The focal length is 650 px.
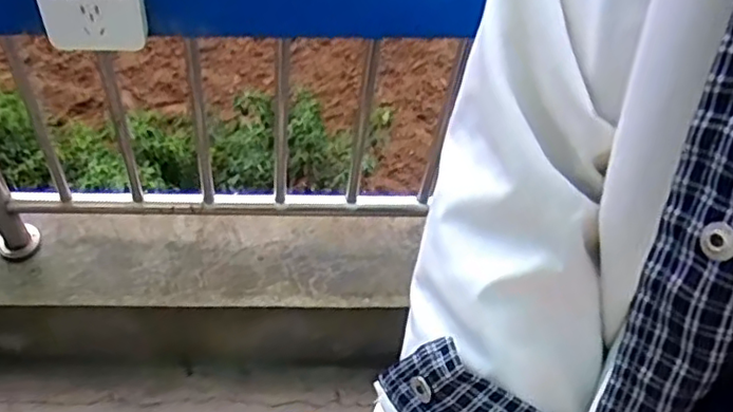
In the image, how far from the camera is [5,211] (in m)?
1.048

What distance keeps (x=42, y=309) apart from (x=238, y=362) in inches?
15.13

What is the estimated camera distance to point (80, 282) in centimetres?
110.6

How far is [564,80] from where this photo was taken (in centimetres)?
27.9

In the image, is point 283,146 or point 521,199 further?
point 283,146

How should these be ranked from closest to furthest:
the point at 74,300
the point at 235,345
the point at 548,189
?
the point at 548,189 < the point at 74,300 < the point at 235,345

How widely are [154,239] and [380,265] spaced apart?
440 millimetres

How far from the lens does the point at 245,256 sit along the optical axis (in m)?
1.234

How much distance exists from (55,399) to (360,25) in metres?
0.934

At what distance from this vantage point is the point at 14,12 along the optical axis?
1.829 feet

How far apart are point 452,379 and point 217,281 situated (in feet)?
3.061

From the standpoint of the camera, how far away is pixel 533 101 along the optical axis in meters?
0.284

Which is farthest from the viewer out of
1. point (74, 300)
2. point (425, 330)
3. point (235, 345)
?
point (235, 345)

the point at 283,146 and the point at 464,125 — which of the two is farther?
the point at 283,146

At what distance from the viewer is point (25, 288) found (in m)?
1.063

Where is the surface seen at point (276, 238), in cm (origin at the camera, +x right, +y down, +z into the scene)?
(-17.7, 6.4, 125.5)

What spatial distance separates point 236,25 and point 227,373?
808mm

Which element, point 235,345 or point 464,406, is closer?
point 464,406

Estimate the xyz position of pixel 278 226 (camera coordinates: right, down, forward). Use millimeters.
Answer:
(-175, 42, 1269)

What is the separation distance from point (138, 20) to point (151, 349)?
0.807 m

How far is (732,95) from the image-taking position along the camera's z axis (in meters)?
0.189

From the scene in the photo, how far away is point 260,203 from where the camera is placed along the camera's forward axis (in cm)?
115.6

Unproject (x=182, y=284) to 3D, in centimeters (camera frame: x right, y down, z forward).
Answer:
(-33.8, 14.4, 115.2)
